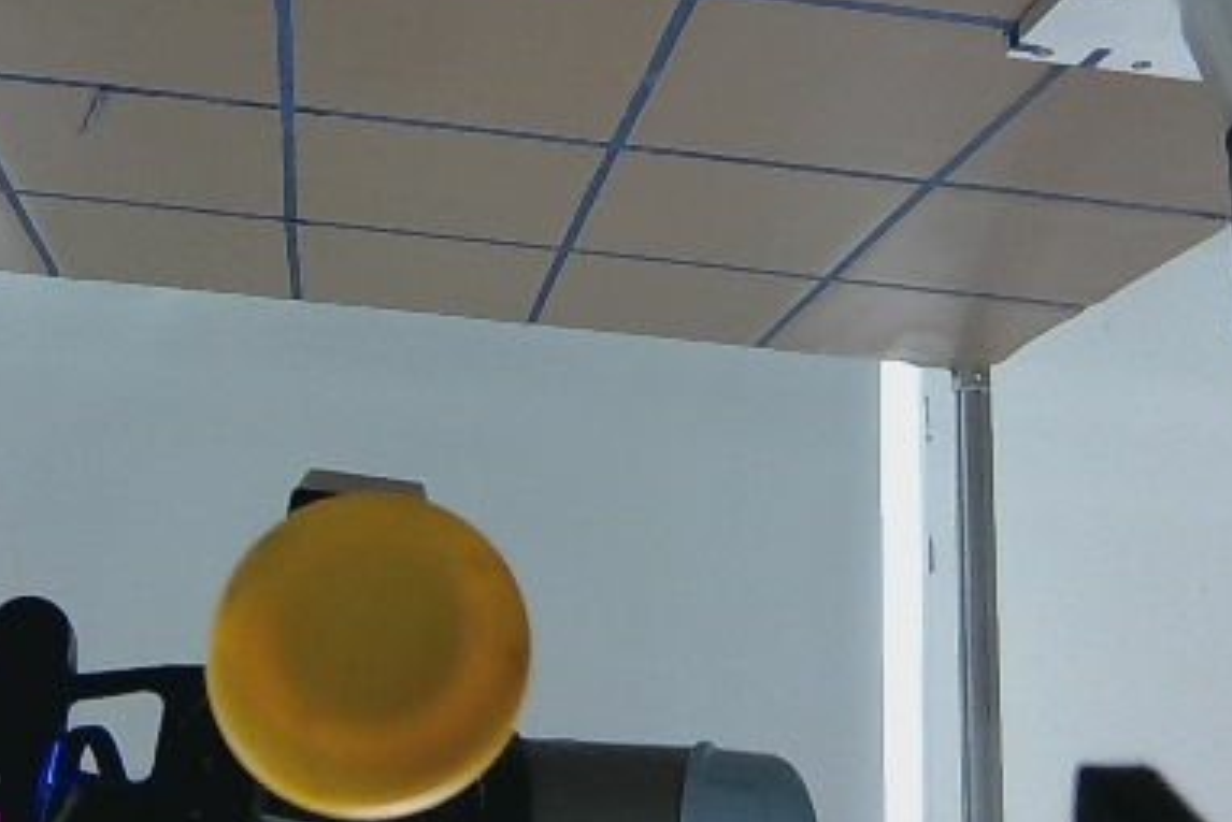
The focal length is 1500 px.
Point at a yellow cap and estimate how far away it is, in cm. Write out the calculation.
Location: (366, 678)
Opposite edges: (367, 494), (367, 820)
Size in pixels = 820 − 494 = 326 px
Physical size ≈ 4.0 cm
Depth = focal length × physical size / size in pixels = 1500 × 4.0 / 326 = 18.4 cm
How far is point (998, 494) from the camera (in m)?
1.561
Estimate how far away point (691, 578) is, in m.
2.479
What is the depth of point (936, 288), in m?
1.349
